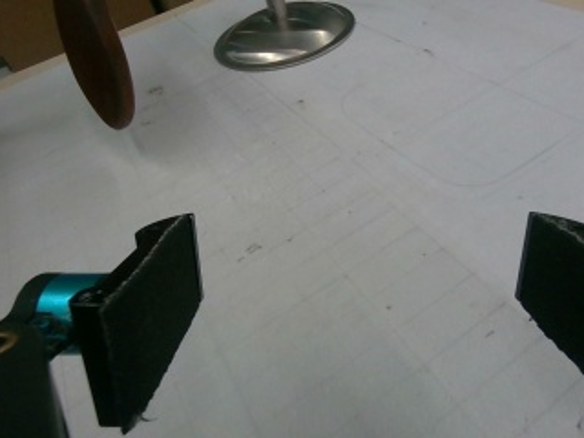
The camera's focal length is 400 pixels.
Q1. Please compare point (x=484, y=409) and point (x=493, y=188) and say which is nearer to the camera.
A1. Point (x=484, y=409).

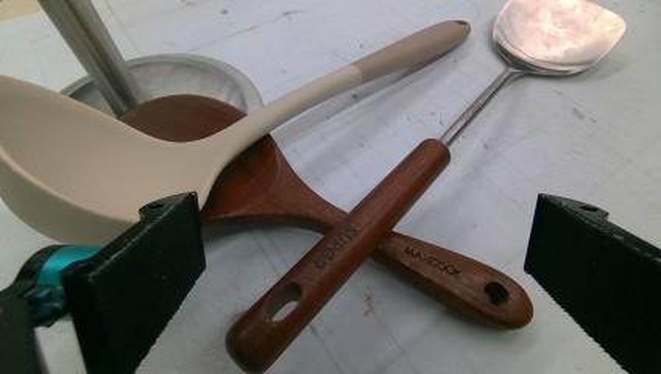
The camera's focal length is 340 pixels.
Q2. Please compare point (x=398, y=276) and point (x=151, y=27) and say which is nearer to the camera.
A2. Point (x=398, y=276).

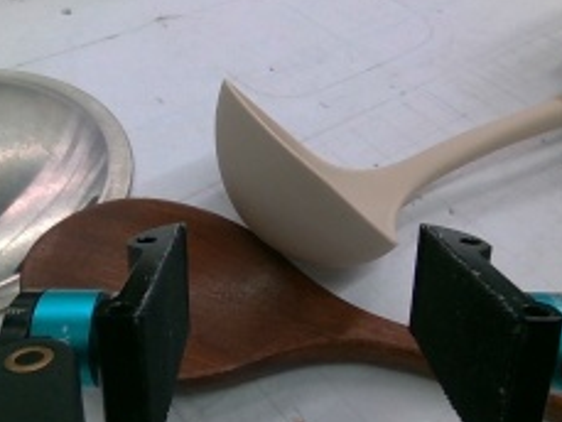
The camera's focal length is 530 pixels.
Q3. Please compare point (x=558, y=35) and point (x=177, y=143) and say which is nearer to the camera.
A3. Point (x=177, y=143).

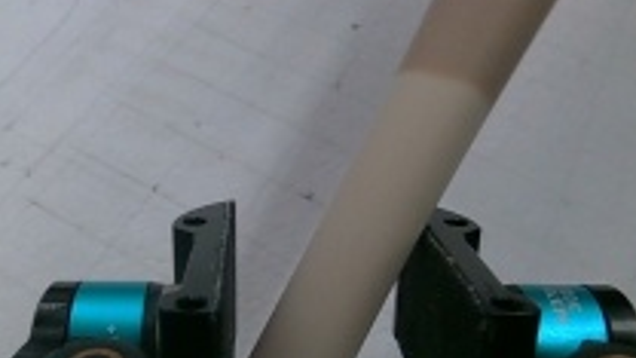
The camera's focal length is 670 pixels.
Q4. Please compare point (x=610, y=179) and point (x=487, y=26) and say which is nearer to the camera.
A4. Point (x=487, y=26).

